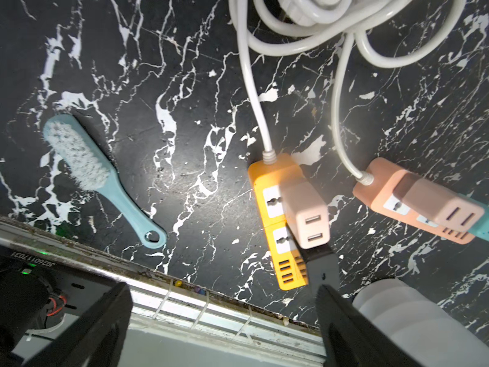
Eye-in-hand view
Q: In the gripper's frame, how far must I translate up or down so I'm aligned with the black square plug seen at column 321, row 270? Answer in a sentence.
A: In the gripper frame, the vertical correction needed to align with the black square plug seen at column 321, row 270 is 0.057 metres down.
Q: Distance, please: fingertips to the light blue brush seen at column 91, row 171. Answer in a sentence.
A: I'd put it at 0.173 metres.
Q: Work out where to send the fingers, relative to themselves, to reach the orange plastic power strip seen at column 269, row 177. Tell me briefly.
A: Roughly 0.041 metres right, 0.002 metres up and 0.113 metres forward.
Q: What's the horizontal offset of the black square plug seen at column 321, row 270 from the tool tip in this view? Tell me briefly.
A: About 0.083 metres right, I think.
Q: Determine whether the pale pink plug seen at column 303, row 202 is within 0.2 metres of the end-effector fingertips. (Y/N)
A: Y.
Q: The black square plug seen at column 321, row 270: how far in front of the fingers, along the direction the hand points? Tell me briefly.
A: Approximately 0.063 metres.
